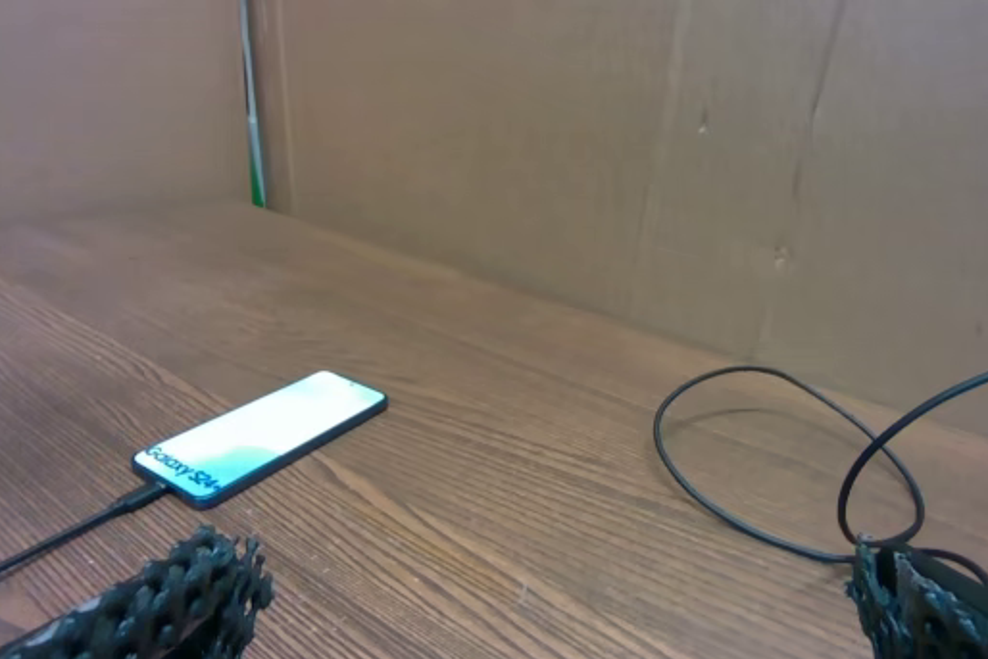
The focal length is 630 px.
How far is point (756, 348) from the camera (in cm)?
64.1
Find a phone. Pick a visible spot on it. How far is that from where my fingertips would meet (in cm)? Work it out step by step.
Where the fingertips would meet: at (567, 572), depth ≈ 9.5 cm
Phone: at (210, 462), depth ≈ 39.4 cm
Ahead = object depth − fingertip depth = 39.4 − 9.5 = 29.9 cm
Right of the fingertips ≈ -22.8 cm
Down from the fingertips ≈ 4.1 cm
Straight-line distance = √(ahead² + right² + down²) = √(29.9² + (-22.8)² + 4.1²) = 37.8 cm
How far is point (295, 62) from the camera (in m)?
0.939
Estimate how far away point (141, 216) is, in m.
0.896
